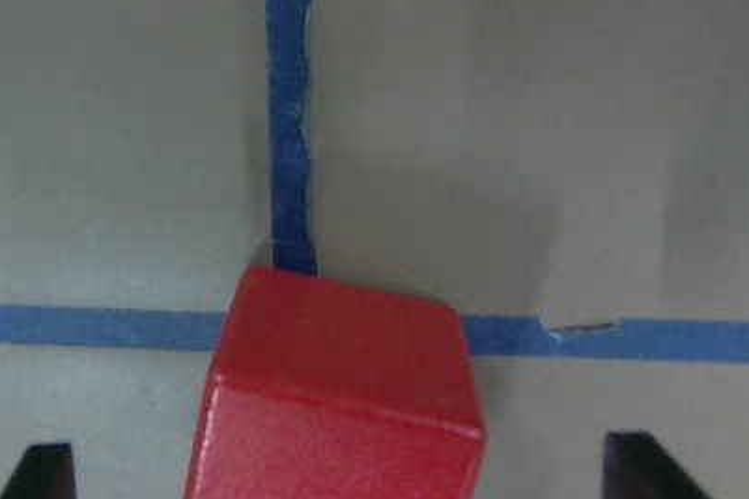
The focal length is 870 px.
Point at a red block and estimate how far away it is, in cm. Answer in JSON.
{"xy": [342, 438], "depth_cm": 15.0}
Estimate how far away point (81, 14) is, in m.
0.187
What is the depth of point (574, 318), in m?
0.190
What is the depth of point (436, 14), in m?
0.178
